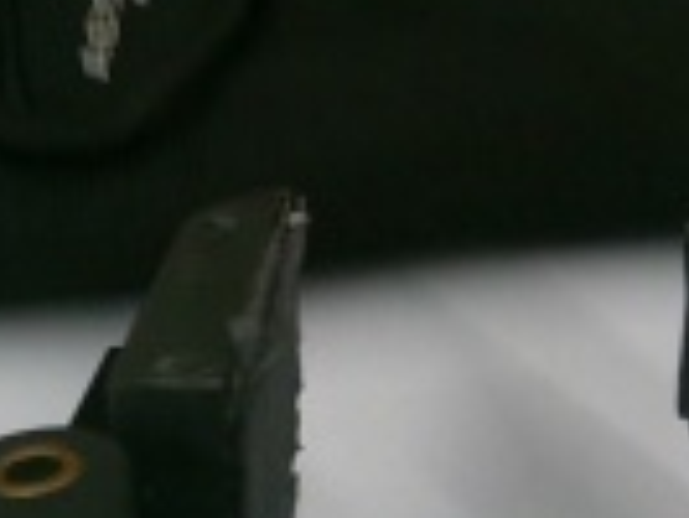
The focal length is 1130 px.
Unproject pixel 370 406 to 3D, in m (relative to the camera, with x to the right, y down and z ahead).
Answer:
(0.003, 0.018, 0.139)

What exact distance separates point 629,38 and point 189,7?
0.195 feet

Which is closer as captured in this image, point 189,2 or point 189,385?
point 189,385

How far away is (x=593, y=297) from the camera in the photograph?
0.144 metres

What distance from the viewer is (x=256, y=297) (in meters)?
0.081

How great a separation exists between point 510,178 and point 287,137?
1.13 inches

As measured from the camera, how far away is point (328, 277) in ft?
0.480

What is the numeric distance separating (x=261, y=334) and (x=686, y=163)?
0.081 metres

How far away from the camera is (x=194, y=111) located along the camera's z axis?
0.144m

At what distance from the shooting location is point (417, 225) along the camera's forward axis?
0.473 ft

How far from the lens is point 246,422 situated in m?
0.071

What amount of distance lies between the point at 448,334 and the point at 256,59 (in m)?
0.045

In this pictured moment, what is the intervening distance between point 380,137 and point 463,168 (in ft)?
0.037

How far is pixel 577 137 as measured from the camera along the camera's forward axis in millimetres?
143

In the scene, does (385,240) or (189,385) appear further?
(385,240)

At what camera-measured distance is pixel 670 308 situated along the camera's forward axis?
0.142m

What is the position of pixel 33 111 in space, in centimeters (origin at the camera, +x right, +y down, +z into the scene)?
(-4.1, -2.0, 15.0)

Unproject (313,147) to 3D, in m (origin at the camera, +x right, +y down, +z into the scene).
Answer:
(-0.004, -0.014, 0.141)

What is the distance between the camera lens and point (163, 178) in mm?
138
